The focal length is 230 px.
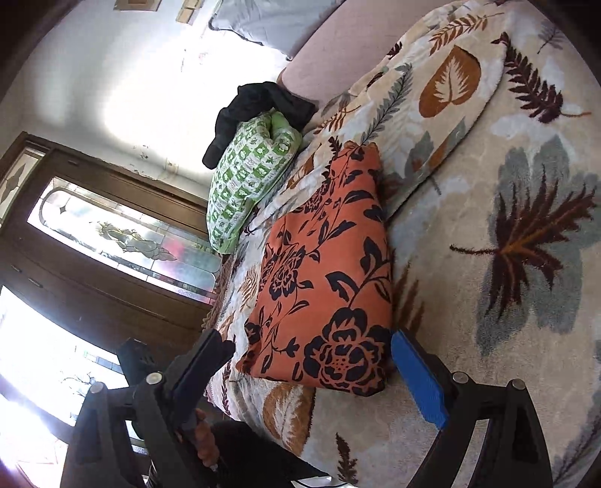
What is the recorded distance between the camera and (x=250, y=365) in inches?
11.06

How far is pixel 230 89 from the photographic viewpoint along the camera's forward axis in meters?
0.71

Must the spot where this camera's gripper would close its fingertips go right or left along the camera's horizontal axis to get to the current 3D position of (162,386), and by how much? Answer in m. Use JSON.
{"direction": "left", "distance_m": 0.053}

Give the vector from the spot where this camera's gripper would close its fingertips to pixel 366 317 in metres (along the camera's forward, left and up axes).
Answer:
(0.027, -0.042, -0.001)

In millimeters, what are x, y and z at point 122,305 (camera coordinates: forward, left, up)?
(846, 883, -196)

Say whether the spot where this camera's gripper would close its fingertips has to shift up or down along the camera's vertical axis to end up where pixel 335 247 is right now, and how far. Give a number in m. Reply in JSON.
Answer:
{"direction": "up", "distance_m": 0.052}

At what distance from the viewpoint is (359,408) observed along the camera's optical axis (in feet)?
0.56

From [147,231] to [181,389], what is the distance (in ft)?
4.19

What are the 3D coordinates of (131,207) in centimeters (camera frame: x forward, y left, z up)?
(99.2, 96.5, 31.8)

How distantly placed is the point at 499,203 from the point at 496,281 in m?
0.06

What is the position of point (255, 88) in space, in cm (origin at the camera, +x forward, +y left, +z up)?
(54.0, 14.9, 53.6)

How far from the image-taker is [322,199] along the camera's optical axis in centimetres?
30.8

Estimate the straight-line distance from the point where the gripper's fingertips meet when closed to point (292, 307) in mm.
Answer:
113

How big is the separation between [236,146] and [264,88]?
0.691ft

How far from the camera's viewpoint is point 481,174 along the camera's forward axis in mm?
145

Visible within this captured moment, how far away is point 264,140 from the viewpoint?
1.736 feet

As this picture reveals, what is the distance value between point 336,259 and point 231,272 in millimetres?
641

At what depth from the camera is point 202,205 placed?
1.25 metres

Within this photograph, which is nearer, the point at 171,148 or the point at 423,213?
the point at 423,213

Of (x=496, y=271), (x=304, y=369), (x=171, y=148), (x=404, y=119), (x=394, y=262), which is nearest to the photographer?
(x=496, y=271)

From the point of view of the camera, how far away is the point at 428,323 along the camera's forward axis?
152 mm

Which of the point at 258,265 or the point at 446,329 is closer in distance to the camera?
the point at 446,329

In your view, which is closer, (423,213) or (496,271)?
(496,271)

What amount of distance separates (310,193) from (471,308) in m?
0.39

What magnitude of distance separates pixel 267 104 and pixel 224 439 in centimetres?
84.8

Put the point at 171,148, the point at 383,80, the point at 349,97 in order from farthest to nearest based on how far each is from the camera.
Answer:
the point at 171,148 > the point at 349,97 > the point at 383,80

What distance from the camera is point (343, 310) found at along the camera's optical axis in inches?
6.67
